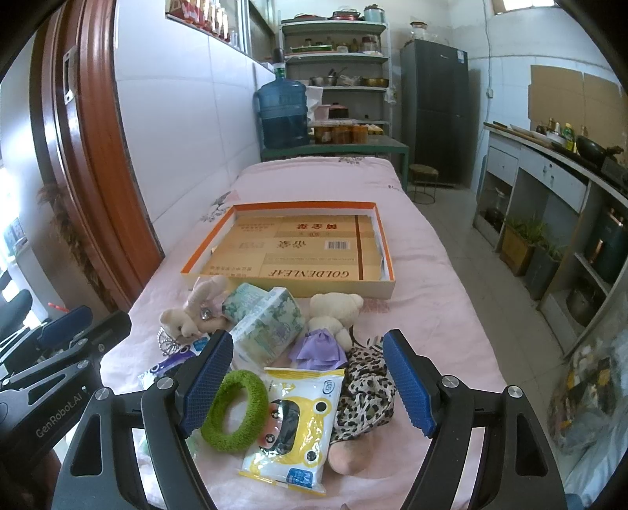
Q1. I want to know how far the leopard-print cloth at (365, 384) is from the camera. Report lengths in metres. No need to be exact. Leave out the unit.
A1. 0.17

Q2. what is distance of the spot at (342, 120) to the camera
Report lengths in metres. No need to be exact. Leave out the unit.
A2. 1.15

Q3. How far would I have to move to get from the spot at (404, 374) to the leopard-print cloth at (365, 384) in a straight line in metres? No need to be exact. Leave out the unit.
A3. 0.10

Q4. Hey, which is nearer the camera, the shallow orange-rimmed box at (274, 207) or the purple dress at (319, 351)?
A4. purple dress

Q5. how far away is the yellow wipes pack at (292, 423) from the camera in this shot
Report lengths in metres. No need to be exact. Leave out the unit.
A5. 0.17

